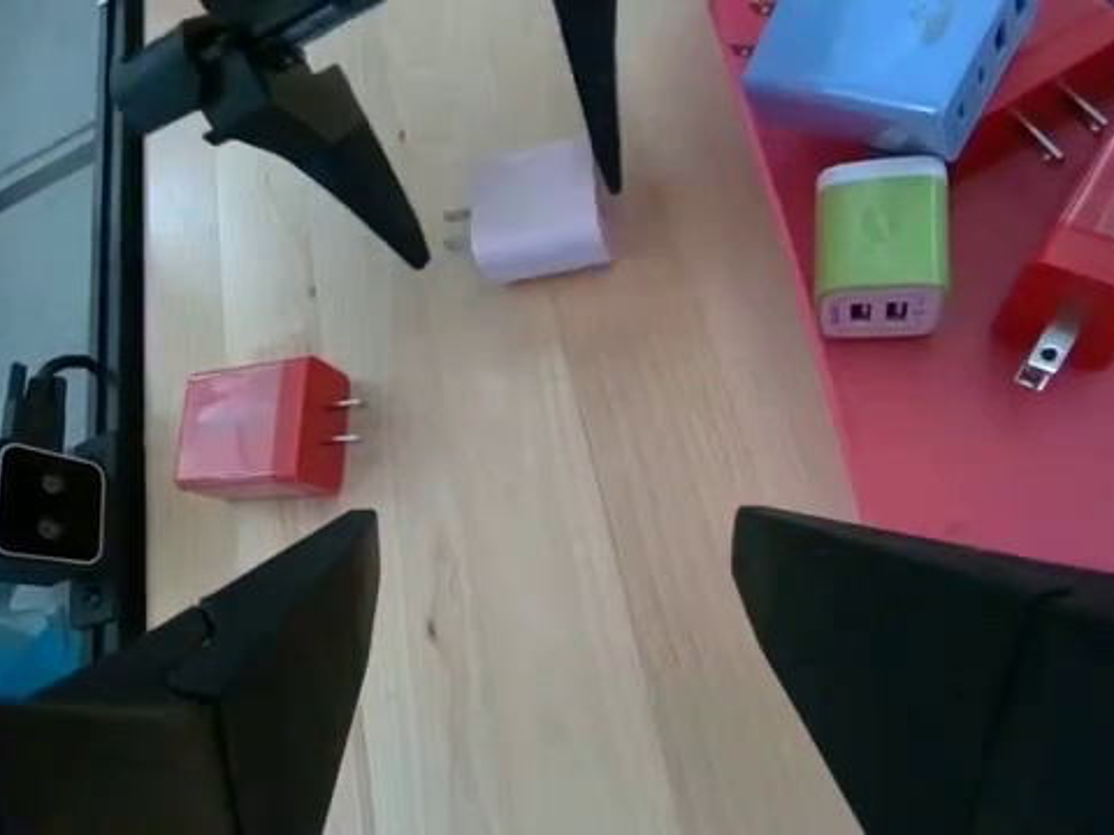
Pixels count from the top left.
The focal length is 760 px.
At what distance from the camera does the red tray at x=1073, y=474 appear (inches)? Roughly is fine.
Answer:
Close to 7 in.
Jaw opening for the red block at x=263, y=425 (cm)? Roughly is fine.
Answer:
About 6 cm, judging by the image.
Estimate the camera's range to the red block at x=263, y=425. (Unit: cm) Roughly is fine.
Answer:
It's about 26 cm away.
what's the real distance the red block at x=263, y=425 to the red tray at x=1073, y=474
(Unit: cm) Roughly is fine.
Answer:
About 24 cm, straight-line.
